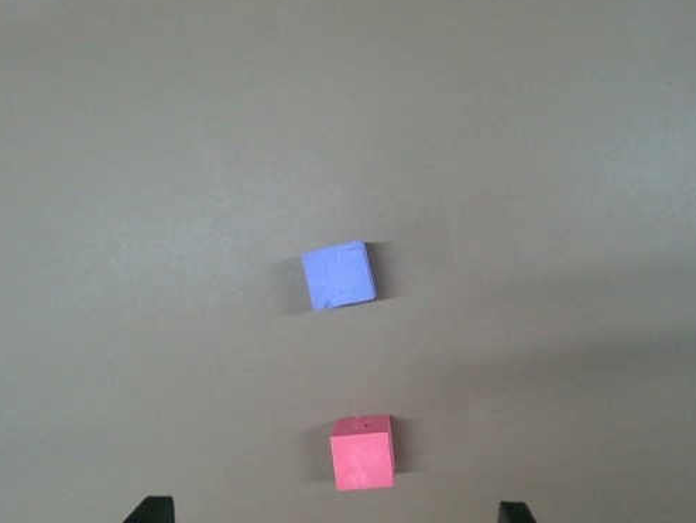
Question: Looking at this image, is the purple-blue block seen at (336, 270) narrow enough for a gripper whose fingers open to 3.3cm? Return a boolean.
Answer: false

Question: is a 3cm opening between the fingers too small for the pinkish-red block seen at (362, 440)? Return a boolean.
Answer: true

Question: The purple-blue block seen at (336, 270) doesn't move. Which direction in the frame, up or down, does the pinkish-red block seen at (362, 440) have to travel to reach it?
Answer: up

